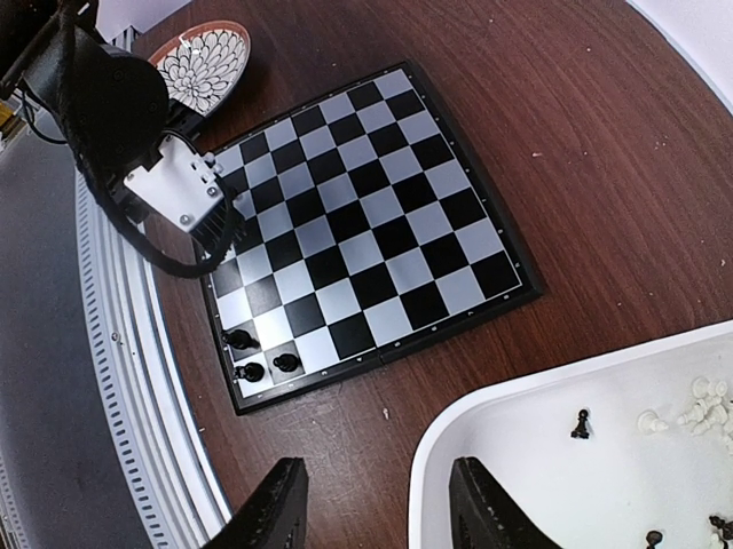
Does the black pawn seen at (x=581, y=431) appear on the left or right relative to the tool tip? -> right
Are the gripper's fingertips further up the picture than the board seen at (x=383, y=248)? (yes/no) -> No
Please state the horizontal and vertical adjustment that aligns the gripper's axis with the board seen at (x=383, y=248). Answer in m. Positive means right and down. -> [0.006, 0.026]
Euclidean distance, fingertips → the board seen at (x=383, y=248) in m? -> 0.245
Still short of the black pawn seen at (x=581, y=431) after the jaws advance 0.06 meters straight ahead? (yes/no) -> Yes
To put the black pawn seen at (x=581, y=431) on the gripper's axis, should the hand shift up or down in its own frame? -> down
